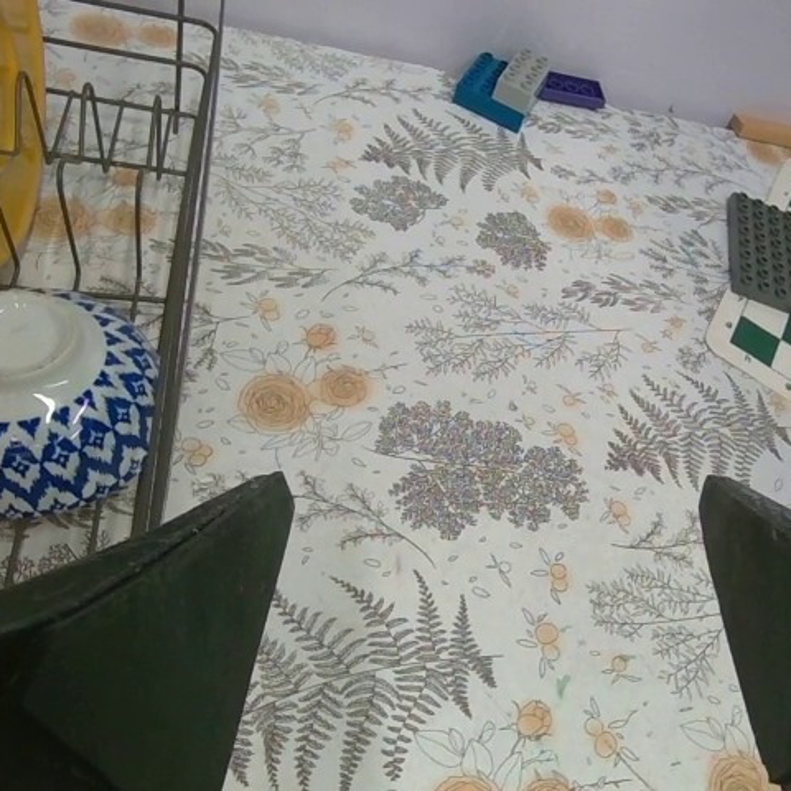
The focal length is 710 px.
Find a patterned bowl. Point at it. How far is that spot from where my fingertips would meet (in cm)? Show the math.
Where the fingertips would meet: at (488, 492), depth ≈ 14.9 cm
Patterned bowl: at (22, 391), depth ≈ 29.0 cm
Forward = object depth − fingertip depth = 29.0 − 14.9 = 14.1 cm
Right of the fingertips ≈ -19.5 cm
Down from the fingertips ≈ -2.4 cm
Distance = √(forward² + right² + down²) = √(14.1² + (-19.5)² + (-2.4)²) = 24.2 cm
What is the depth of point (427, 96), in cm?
61.0
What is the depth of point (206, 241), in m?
0.45
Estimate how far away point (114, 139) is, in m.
0.47
